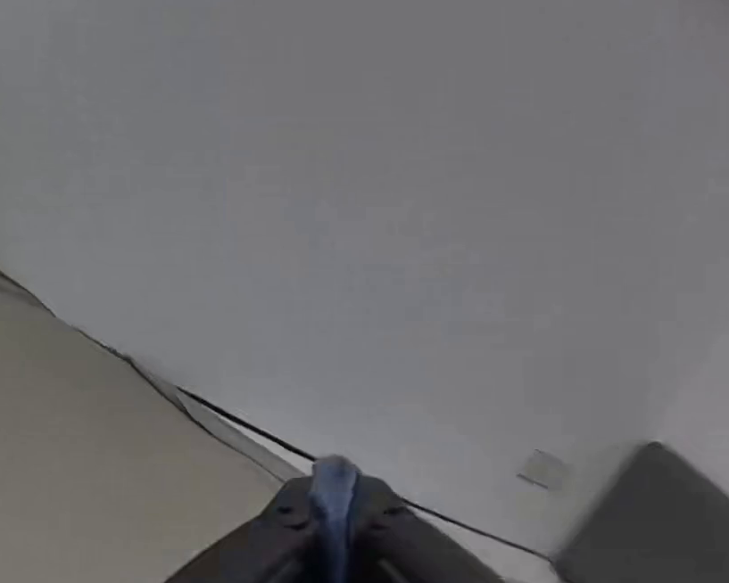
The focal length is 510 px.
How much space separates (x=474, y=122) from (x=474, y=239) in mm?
278

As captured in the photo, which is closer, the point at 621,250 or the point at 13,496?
the point at 13,496

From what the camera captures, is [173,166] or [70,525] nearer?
[70,525]

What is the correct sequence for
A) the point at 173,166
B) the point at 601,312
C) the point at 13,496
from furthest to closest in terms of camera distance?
the point at 601,312 > the point at 173,166 > the point at 13,496

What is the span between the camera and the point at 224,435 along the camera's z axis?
1126 millimetres

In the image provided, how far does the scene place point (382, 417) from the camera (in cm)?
127.9

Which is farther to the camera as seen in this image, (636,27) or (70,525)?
(636,27)

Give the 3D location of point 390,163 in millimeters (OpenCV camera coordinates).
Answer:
(61, -293, 1136)

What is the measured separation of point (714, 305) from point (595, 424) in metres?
0.52

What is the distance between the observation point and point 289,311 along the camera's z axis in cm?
119.2

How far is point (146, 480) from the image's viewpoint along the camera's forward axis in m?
0.83

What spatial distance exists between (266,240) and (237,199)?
11.6 cm

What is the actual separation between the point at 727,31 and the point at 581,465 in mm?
1384

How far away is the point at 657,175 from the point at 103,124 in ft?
4.65

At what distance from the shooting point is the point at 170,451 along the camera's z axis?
3.111ft

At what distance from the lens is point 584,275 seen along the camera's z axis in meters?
1.25

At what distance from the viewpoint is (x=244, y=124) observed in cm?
108.3

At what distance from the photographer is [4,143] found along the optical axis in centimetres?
102.0

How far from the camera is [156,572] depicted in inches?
25.53

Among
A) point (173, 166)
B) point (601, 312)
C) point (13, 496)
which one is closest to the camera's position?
point (13, 496)

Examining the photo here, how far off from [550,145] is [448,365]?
0.60 meters

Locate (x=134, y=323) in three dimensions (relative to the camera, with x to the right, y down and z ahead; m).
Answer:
(-0.563, 0.082, 1.160)

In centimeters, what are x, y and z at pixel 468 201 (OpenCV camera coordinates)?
(24.6, -21.3, 117.3)
